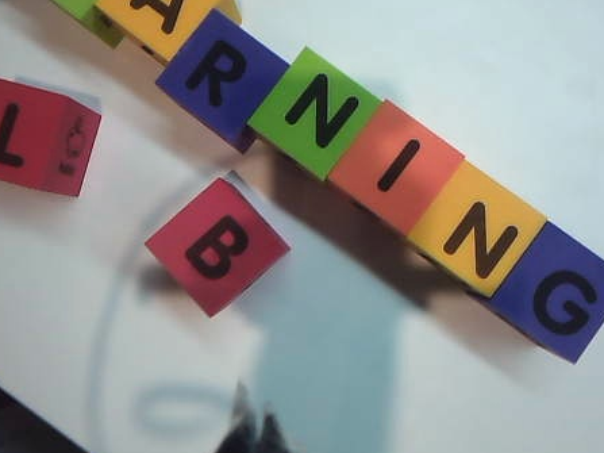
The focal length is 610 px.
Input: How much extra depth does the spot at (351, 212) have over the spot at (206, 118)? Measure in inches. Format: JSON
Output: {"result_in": 1.8}
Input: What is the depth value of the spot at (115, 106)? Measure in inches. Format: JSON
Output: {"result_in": 14.3}
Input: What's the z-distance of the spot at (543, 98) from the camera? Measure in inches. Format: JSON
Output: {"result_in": 13.9}
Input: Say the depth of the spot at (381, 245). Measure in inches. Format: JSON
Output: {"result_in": 14.0}
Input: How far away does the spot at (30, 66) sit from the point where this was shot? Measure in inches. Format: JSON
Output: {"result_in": 14.4}
